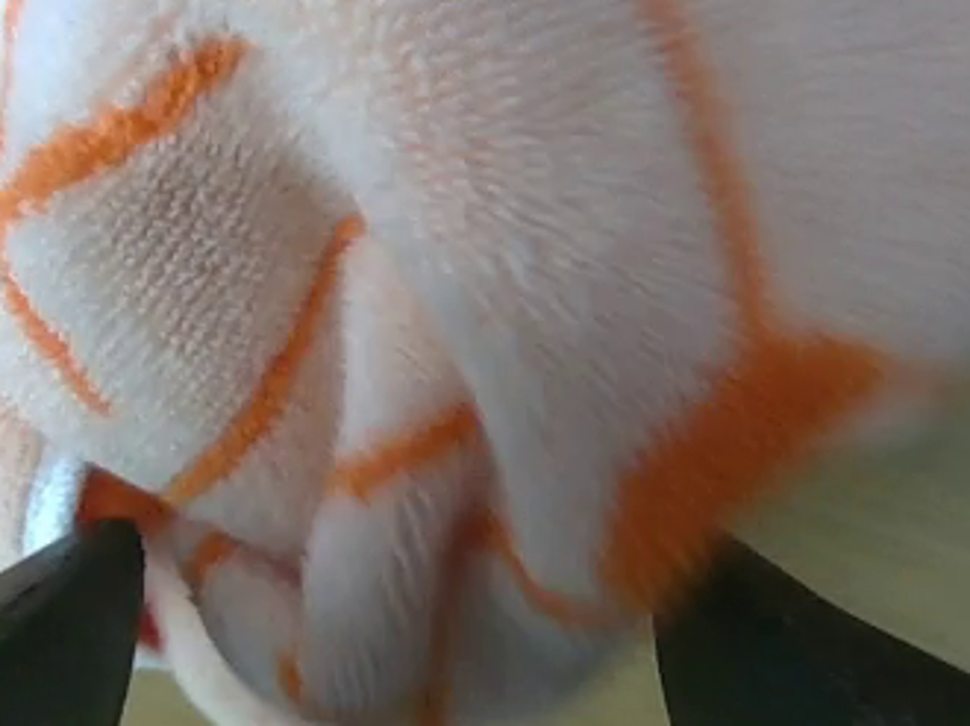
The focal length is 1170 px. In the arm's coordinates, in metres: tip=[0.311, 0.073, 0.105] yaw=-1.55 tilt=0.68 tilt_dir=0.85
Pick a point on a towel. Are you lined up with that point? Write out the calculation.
Towel: pixel (418, 130)
Going straight down, the gripper lands at: (394, 537)
Offset right in the image ≈ 0.014 m
Offset up in the image ≈ 0.057 m
Image right, in the arm's axes = (cos(yaw), sin(yaw)) = (cos(-1.55), sin(-1.55)) = (0.021, -1.000)
Image up, in the arm's axes = (-sin(yaw), cos(yaw)) = (1.000, 0.021)
Move = offset right · image right + offset up · image up = 0.014 · (0.021, -1.000) + 0.057 · (1.000, 0.021) = (0.057, -0.013) m
Goal = tip + move = (0.311, 0.073) + (0.057, -0.013) = (0.368, 0.060) m
Length of the move = √(0.057² + (-0.013)²) = 0.058 m
Lined up (within 0.02 m)? 0.058 ≥ 0.02, so no
